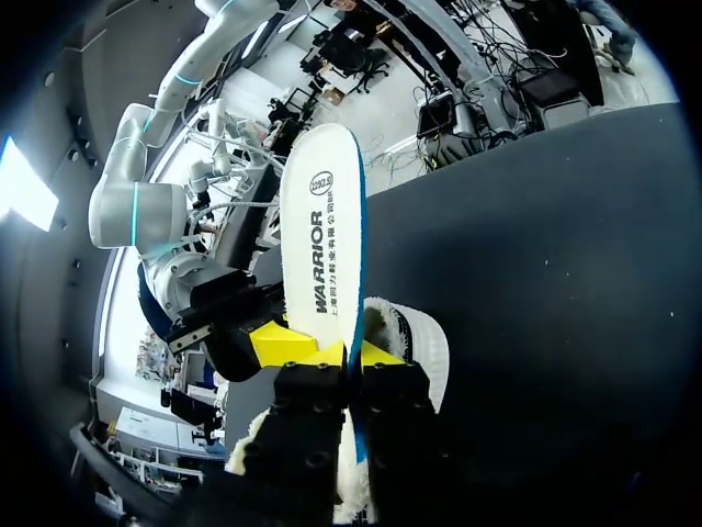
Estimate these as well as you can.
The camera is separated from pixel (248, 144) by 57.2 inches.
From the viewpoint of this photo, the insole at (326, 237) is 4.4 inches away.
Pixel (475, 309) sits 5.6 inches from the camera.
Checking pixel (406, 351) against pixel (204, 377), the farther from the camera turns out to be pixel (204, 377).
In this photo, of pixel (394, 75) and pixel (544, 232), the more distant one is pixel (394, 75).
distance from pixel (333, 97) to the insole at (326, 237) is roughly 176.7 inches
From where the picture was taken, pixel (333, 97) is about 137.2 inches away.
